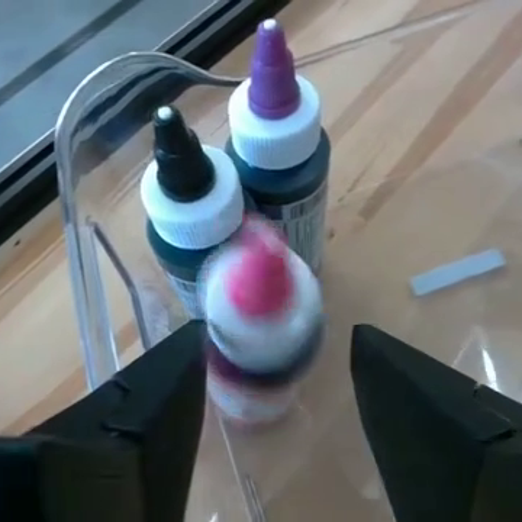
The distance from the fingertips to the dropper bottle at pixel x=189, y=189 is 4.5 cm.
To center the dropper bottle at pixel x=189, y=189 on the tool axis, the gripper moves 2.4 cm left and 3.4 cm up.
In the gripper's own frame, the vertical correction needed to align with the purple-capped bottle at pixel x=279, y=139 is 4.4 cm up.
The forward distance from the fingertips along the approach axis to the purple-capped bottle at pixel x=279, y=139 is 3.0 cm.
